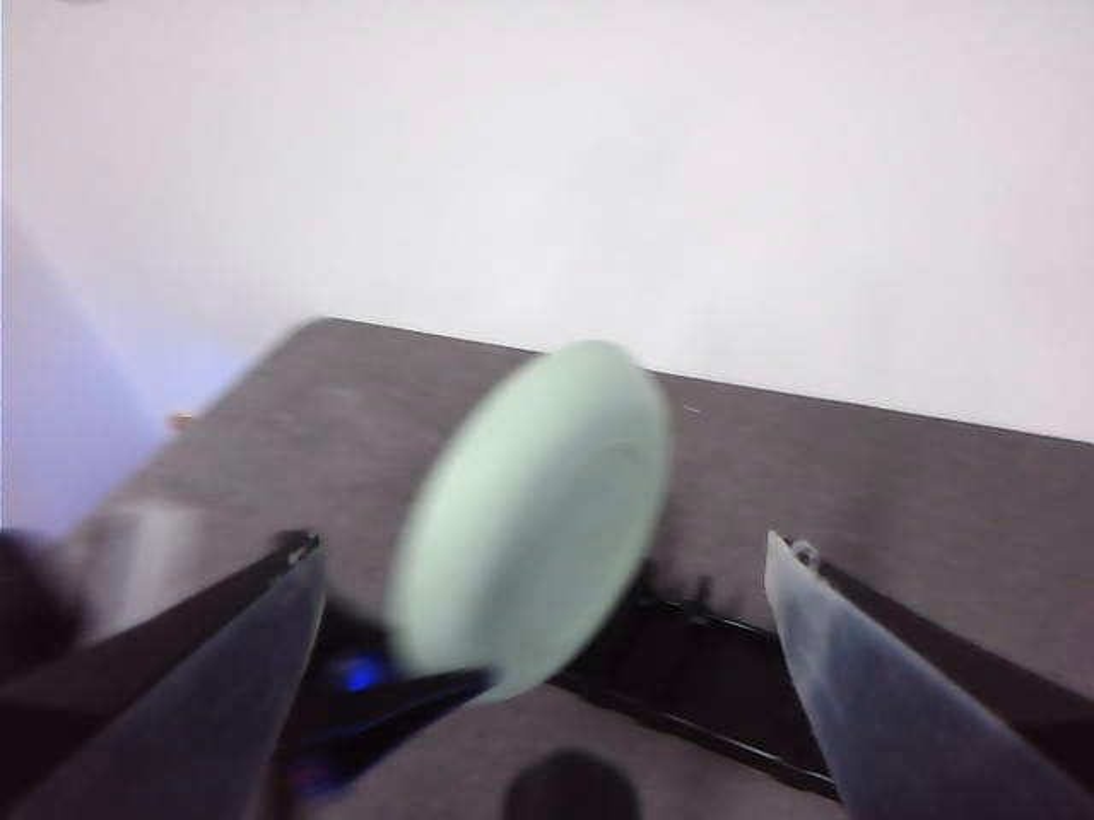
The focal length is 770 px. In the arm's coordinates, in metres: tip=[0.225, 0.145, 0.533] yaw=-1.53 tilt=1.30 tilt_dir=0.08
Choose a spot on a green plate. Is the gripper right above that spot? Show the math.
Green plate: pixel (534, 515)
Spot straight below the gripper: below the image
Offset right in the image ~ -0.031 m
Offset up in the image ~ 0.166 m
Image right, in the arm's axes = (cos(yaw), sin(yaw)) = (cos(-1.53), sin(-1.53)) = (0.041, -0.999)
Image up, in the arm's axes = (-sin(yaw), cos(yaw)) = (0.999, 0.041)
Move = offset right * image right + offset up * image up = -0.031 * (0.041, -0.999) + 0.166 * (0.999, 0.041) = (0.165, 0.038) m
Goal = tip + move = (0.225, 0.145) + (0.165, 0.038) = (0.390, 0.183) m
Distance to move = sqrt(0.165**2 + 0.038**2) = 0.169 m
Lined up (within 0.02 m)? 0.169 >= 0.02, so no
